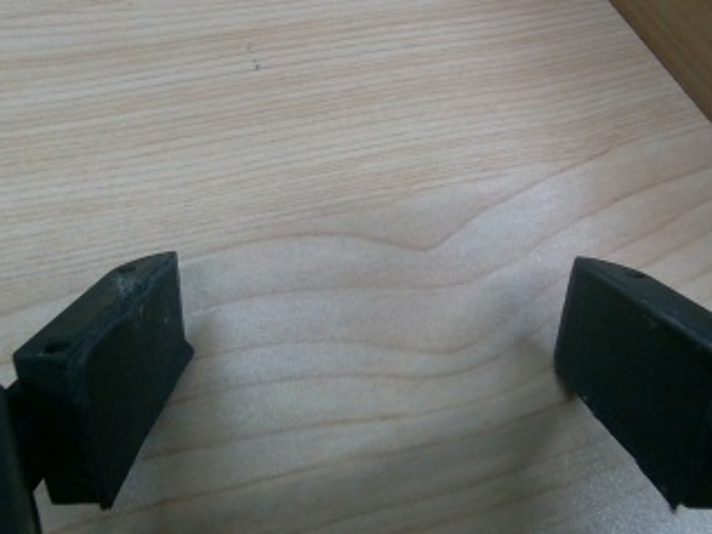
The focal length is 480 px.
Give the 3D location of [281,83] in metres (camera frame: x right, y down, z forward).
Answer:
(-0.021, -0.052, 0.137)

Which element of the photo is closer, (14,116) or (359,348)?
(359,348)

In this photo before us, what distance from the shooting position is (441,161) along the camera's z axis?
126 mm

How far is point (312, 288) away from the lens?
0.109 metres

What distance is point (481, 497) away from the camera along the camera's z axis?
91 millimetres

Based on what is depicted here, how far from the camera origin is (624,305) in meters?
0.076

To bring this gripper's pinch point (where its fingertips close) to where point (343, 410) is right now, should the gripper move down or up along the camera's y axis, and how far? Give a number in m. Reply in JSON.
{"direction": "down", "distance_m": 0.021}

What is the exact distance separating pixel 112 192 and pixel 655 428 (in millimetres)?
122

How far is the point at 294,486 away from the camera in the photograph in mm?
91

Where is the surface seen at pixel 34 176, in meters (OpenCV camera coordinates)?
(-0.083, -0.023, 0.119)

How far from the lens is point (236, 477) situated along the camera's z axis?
91mm

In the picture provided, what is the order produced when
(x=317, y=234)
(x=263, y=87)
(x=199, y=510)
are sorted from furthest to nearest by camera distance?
(x=263, y=87), (x=317, y=234), (x=199, y=510)

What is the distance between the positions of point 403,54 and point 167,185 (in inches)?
3.10

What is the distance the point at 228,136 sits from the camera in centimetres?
12.8

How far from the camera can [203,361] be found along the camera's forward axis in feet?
0.329

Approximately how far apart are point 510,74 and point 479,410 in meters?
0.097

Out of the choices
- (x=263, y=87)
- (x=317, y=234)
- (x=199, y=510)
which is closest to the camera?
(x=199, y=510)

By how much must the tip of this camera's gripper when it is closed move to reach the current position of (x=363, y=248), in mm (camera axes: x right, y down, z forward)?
(-1, -12, 0)

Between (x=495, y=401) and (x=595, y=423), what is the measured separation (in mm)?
20

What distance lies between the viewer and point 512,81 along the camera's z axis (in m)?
0.141

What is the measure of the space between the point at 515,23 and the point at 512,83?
27 mm

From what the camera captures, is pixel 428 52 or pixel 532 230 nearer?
pixel 532 230

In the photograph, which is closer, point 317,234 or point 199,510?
point 199,510

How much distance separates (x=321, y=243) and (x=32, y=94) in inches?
3.82

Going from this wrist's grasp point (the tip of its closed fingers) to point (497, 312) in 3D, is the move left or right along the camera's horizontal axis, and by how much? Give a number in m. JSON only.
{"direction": "right", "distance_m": 0.028}

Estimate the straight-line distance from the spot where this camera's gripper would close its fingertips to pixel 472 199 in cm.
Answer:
3.7

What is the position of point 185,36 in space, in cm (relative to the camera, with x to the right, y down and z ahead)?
(-5.2, -7.1, 14.5)
